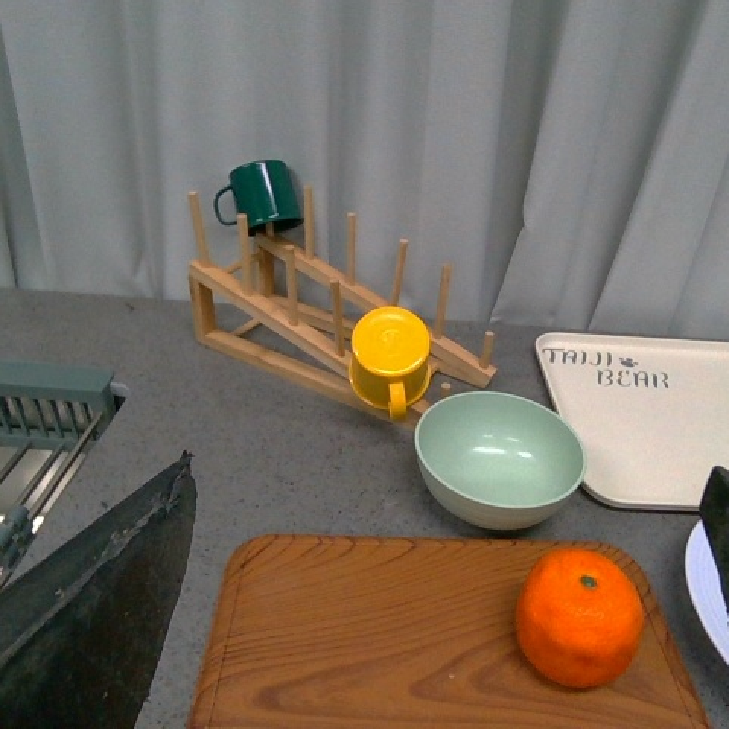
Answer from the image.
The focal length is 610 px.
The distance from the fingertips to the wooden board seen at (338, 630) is thirty-three centimetres.
